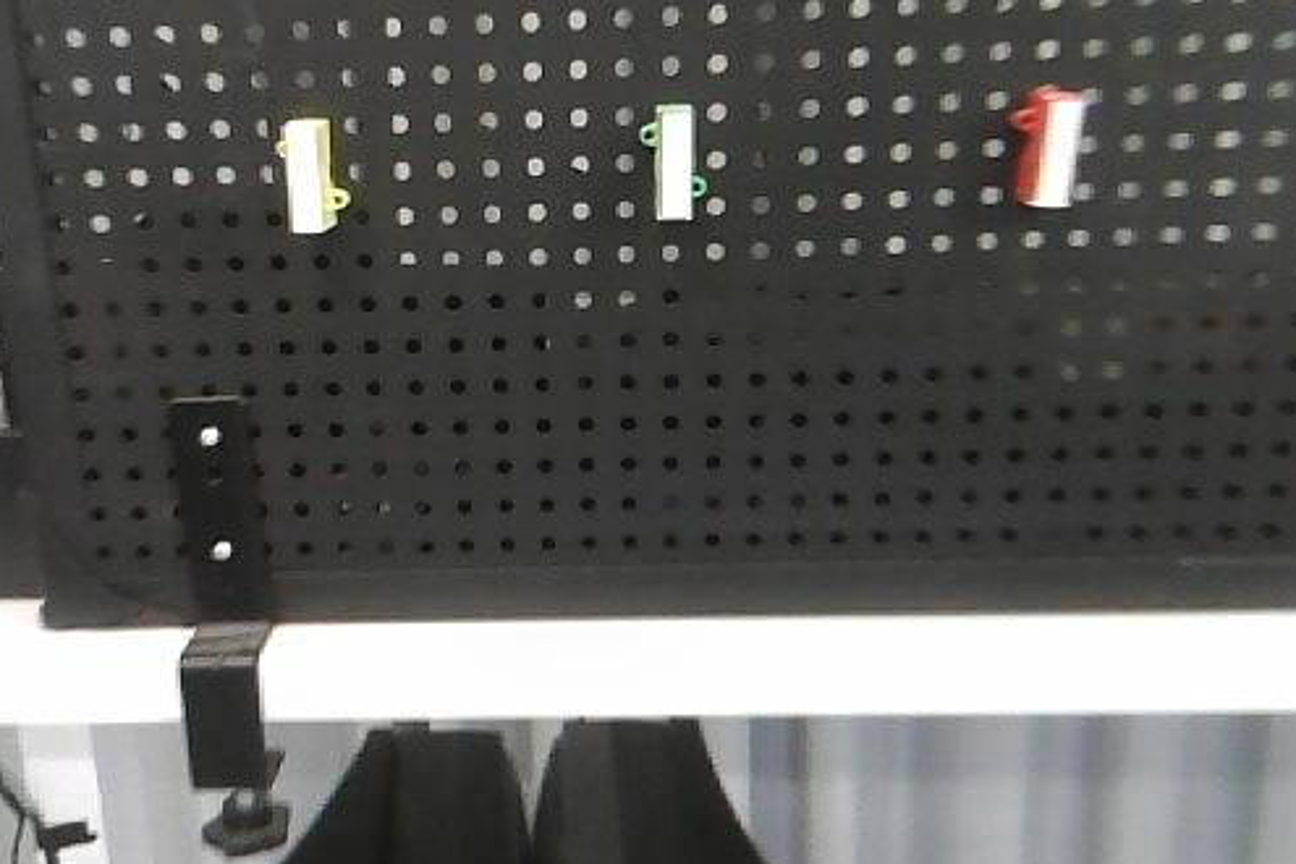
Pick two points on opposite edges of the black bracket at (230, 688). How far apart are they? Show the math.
Real size ≈ 17.7 cm
Edge pixels: (209, 400), (242, 851)
Size in pixels = sqrt((242 - 209)^2 + (851 - 400)^2) = 452 px
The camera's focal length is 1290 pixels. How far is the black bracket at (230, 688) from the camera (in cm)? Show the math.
Distance from the camera = focal length * real size / size in pixels = 1290 * 17.7 / 452 = 50.5 cm
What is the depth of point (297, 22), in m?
0.448
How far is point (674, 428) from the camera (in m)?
0.487
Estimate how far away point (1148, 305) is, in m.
0.467
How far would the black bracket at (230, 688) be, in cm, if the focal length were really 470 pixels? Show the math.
Distance from the camera = focal length * real size / size in pixels = 470 * 17.7 / 452 = 18.4 cm
